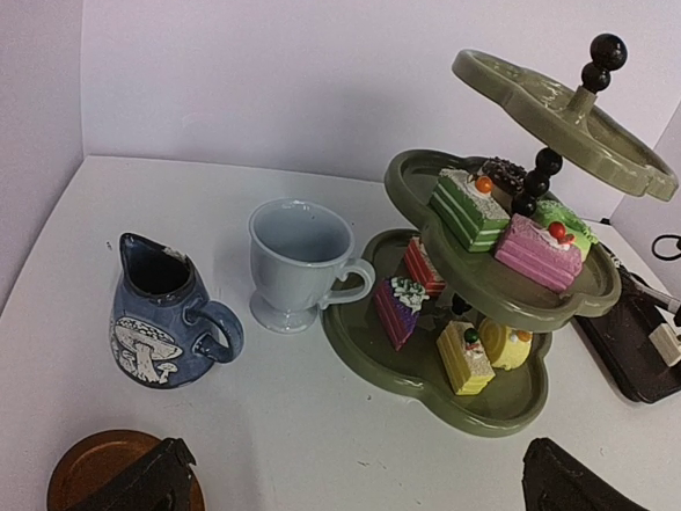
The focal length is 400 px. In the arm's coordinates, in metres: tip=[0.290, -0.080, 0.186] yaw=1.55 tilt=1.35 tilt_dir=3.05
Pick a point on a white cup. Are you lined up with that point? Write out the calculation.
White cup: pixel (302, 247)
Where the gripper would land if lowered straight down: below the picture
Error right in the picture ≈ -0.016 m
Error up in the picture ≈ 0.246 m
Picture right, in the arm's axes = (cos(yaw), sin(yaw)) = (cos(1.55), sin(1.55)) = (0.021, 1.000)
Picture up, in the arm's axes = (-sin(yaw), cos(yaw)) = (-1.000, 0.021)
Move = error right × picture right + error up × picture up = -0.016 × (0.021, 1.000) + 0.246 × (-1.000, 0.021) = (-0.246, -0.011) m
Goal = tip + move = (0.290, -0.080) + (-0.246, -0.011) = (0.044, -0.091) m
Distance to move = √((-0.246)² + (-0.011)²) = 0.246 m
Lined up (within 0.02 m)? 0.246 ≥ 0.02, so no
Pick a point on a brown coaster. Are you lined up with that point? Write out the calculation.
Brown coaster: pixel (104, 454)
Where the gripper would land if lowered straight down: below the picture
Error right in the picture ≈ -0.126 m
Error up in the picture ≈ 0.042 m
Picture right, in the arm's axes = (cos(yaw), sin(yaw)) = (cos(1.55), sin(1.55)) = (0.021, 1.000)
Picture up, in the arm's axes = (-sin(yaw), cos(yaw)) = (-1.000, 0.021)
Move = error right × picture right + error up × picture up = -0.126 × (0.021, 1.000) + 0.042 × (-1.000, 0.021) = (-0.045, -0.125) m
Goal = tip + move = (0.290, -0.080) + (-0.045, -0.125) = (0.245, -0.205) m
Distance to move = √((-0.045)² + (-0.125)²) = 0.133 m
Lined up (within 0.02 m)? 0.133 ≥ 0.02, so no
